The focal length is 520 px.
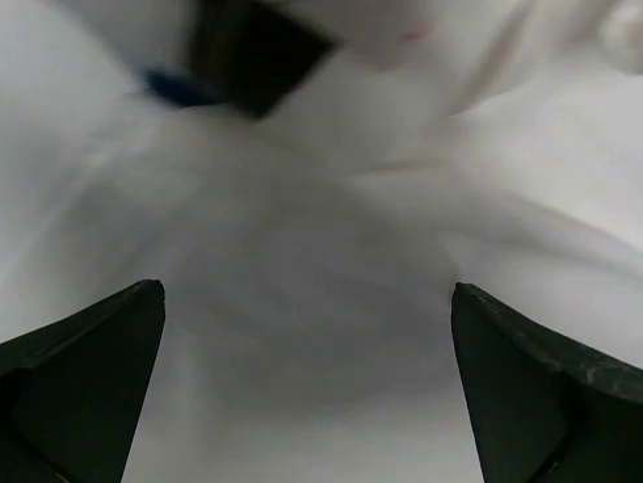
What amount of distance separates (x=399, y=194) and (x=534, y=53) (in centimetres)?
5.0

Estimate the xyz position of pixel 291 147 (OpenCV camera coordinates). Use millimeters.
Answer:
(-8, -26, 141)

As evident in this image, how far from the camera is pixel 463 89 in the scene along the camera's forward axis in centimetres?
13.4

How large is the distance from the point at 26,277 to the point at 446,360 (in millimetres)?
133

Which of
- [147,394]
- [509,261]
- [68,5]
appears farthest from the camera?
[147,394]

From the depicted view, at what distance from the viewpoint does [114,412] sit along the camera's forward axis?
0.117 m

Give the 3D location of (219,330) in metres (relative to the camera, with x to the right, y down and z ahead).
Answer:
(-0.032, 0.028, 0.162)

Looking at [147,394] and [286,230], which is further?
[147,394]

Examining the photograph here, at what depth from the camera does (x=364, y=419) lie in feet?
0.565

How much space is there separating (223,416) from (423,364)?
6.9cm

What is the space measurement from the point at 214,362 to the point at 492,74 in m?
0.119

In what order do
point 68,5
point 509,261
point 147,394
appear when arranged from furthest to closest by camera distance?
point 147,394
point 509,261
point 68,5

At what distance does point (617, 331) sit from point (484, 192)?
2.47 inches

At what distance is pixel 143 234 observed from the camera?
0.498ft

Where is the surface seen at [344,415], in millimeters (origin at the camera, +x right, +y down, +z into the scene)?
(8, 58, 172)

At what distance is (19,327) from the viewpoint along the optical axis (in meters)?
0.165

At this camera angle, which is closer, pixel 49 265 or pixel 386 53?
pixel 386 53

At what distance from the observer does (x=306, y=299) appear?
157 millimetres

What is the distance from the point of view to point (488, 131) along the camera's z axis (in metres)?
0.137

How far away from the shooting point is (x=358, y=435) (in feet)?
0.573

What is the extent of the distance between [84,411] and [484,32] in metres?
0.126

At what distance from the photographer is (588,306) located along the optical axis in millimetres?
154
